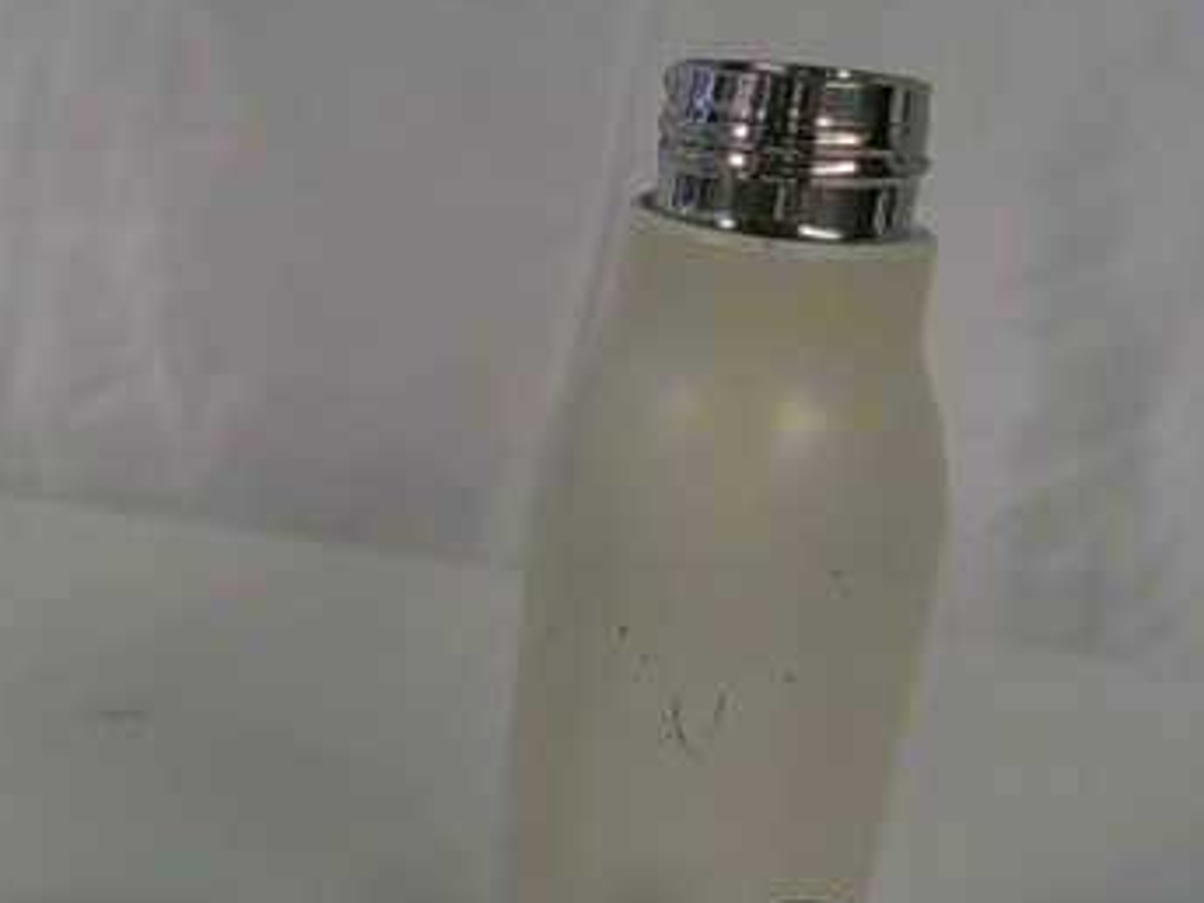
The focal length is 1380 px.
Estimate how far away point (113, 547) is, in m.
0.581
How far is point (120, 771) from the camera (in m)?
0.425
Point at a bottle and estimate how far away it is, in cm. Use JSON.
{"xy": [740, 495], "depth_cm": 20.0}
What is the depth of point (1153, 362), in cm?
56.7
